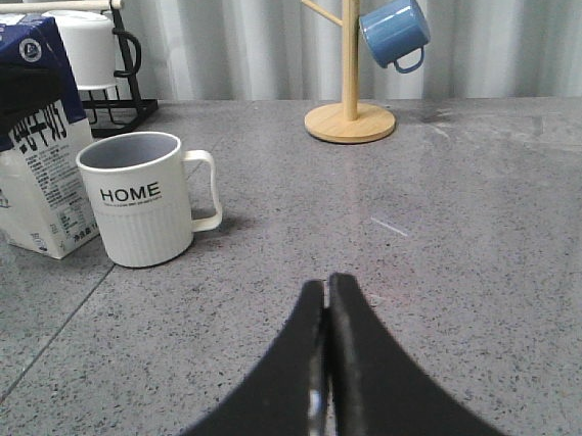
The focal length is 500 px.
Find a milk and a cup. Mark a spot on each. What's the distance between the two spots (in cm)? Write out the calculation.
Milk: at (37, 150), depth ≈ 41.7 cm
Cup: at (132, 201), depth ≈ 40.1 cm
Difference across the image ≈ 9.3 cm
Depth difference = 41.7 - 40.1 = 1.6 cm
Total distance = sqrt(difference across the image^2 + depth difference^2) = sqrt(9.3^2 + 1.6^2) = 9.4 cm
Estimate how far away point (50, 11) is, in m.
0.684
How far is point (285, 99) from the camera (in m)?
0.862
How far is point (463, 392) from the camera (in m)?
0.305
